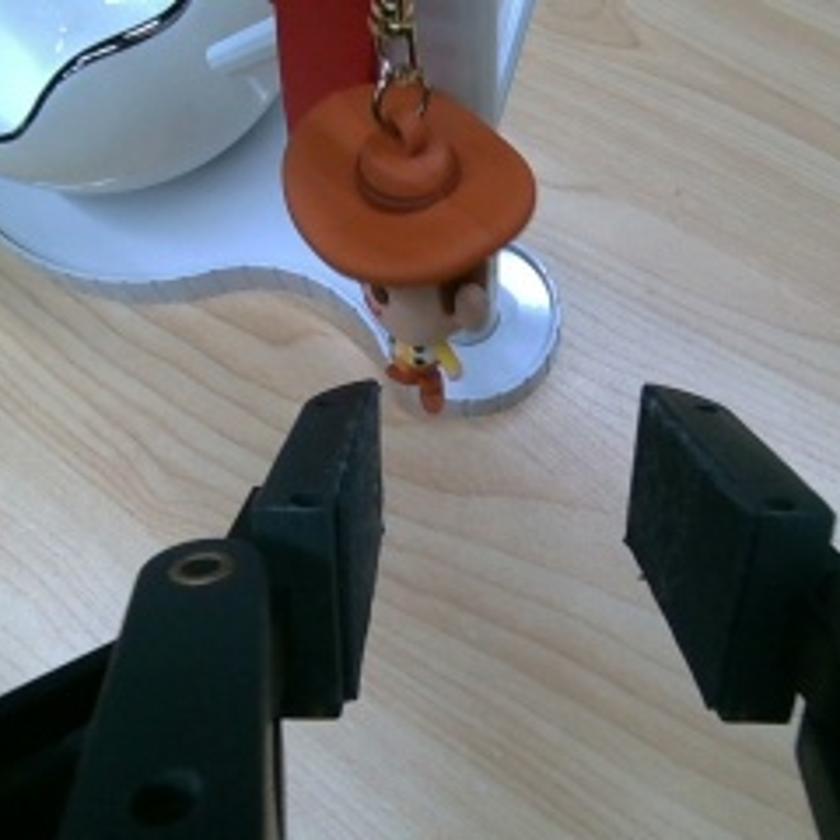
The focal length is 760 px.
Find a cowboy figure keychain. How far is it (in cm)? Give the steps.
Position in the image: (407, 183)
Opposite edges: (327, 263), (498, 141)
Size in the image = √((498 − 327)² + (263 − 141)²) = 210 px
Real size ≈ 3.7 cm
Distance = focal length × real size ÷ size in the image = 760 × 3.7 ÷ 210 = 13.4 cm
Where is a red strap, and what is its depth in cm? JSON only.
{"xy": [327, 47], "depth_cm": 12.8}
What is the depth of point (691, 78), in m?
0.276
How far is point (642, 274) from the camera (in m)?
0.255
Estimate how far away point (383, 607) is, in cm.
22.9
